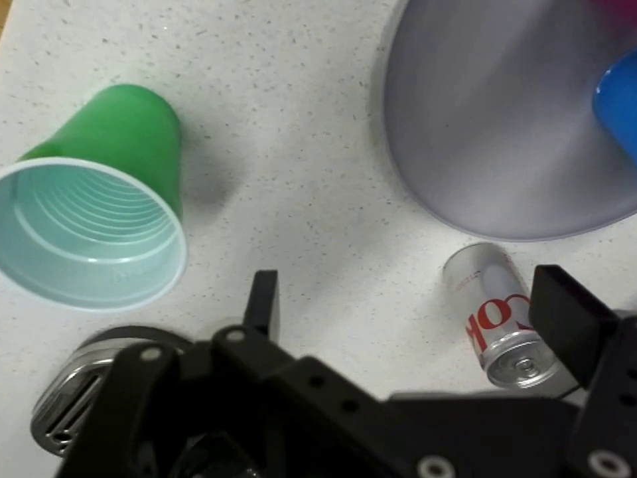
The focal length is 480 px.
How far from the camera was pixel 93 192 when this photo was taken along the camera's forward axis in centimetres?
29.2

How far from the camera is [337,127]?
32.4cm

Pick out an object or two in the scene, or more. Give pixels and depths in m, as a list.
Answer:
- tabletop (296, 166): 0.341 m
- plate (509, 133): 0.335 m
- green cup (95, 220): 0.280 m

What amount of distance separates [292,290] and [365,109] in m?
0.174

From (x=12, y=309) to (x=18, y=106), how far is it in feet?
0.631

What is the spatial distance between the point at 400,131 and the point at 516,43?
8.6 centimetres

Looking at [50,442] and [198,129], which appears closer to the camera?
[198,129]

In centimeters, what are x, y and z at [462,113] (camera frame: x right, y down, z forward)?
(9.6, -8.3, 32.3)

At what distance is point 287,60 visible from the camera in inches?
11.52

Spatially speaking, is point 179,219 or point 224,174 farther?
point 224,174

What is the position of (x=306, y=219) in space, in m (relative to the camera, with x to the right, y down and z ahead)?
(-0.009, -0.015, 0.372)

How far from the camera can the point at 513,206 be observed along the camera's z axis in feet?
1.226

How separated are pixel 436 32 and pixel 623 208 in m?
0.213

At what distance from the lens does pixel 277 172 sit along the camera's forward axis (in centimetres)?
34.3

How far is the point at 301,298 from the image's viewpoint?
429mm

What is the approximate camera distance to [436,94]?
12.30 inches

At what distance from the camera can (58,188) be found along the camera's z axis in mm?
269
